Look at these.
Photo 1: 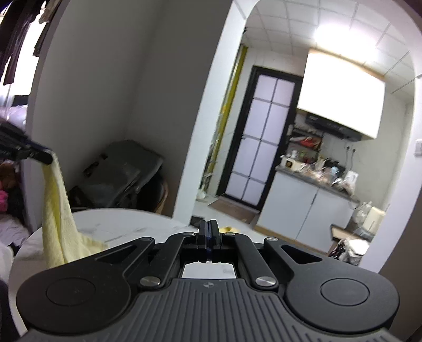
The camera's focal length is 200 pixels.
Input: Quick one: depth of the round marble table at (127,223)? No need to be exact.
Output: That's 53 centimetres.
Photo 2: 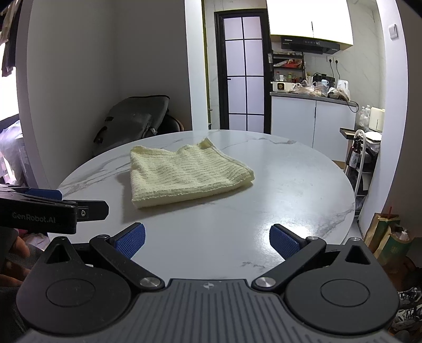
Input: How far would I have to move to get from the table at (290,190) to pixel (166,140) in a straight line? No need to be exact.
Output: The distance is about 39 centimetres.
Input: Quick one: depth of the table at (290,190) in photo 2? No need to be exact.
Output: 27 centimetres.
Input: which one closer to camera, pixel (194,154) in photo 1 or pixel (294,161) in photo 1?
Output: Pixel (194,154) in photo 1 is closer.
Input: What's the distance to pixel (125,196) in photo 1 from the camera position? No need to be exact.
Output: Its depth is about 84 centimetres.
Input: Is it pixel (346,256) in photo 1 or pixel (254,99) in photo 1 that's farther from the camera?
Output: Looks like pixel (254,99) in photo 1.
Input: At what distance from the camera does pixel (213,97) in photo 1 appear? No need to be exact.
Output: Its depth is about 99 centimetres.
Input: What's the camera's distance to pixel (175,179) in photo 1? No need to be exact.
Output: Roughly 102 centimetres from the viewpoint.
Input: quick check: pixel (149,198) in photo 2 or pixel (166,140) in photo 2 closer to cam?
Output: Pretty sure it's pixel (149,198) in photo 2.
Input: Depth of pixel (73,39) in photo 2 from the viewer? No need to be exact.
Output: I'd estimate 61 centimetres.
